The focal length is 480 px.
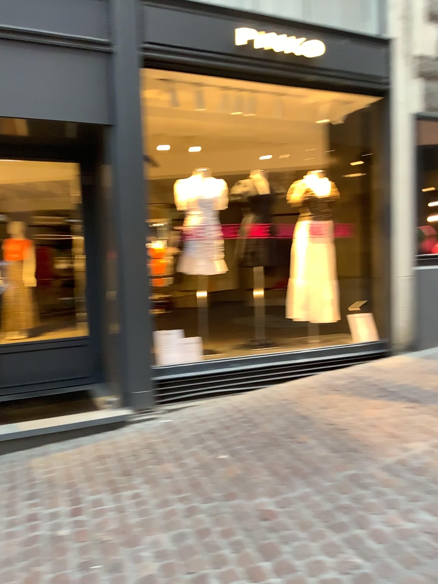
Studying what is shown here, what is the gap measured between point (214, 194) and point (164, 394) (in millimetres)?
1821

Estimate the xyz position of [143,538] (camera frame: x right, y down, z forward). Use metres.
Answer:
(-0.35, 1.18, 2.25)

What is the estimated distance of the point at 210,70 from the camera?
4.05 meters

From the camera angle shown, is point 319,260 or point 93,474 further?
point 319,260

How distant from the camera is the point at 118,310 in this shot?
3.85 m

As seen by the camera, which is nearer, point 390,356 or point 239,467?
point 239,467

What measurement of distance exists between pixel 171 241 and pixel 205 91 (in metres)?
1.39

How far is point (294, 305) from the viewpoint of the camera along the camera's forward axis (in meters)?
4.95

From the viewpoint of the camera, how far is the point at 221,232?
432 cm

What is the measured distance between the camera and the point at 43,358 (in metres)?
4.48

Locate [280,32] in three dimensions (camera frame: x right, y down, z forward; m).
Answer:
(0.55, -2.22, 4.23)

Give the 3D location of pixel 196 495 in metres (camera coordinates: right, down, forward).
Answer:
(-0.12, 1.13, 2.60)

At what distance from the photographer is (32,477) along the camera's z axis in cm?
301

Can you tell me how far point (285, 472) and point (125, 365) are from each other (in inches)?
63.4

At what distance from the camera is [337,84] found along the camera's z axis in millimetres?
4562

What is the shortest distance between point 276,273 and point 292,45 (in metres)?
2.08

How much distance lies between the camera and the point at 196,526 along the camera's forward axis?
7.56 feet

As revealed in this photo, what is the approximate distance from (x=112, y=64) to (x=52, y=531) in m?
3.19

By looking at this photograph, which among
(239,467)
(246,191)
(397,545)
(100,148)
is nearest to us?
(397,545)

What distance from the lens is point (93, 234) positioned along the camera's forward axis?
15.4ft

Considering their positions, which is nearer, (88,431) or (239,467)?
(239,467)

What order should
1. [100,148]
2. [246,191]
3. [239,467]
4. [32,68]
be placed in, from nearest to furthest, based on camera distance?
[239,467]
[32,68]
[100,148]
[246,191]

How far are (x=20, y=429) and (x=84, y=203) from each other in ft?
7.43
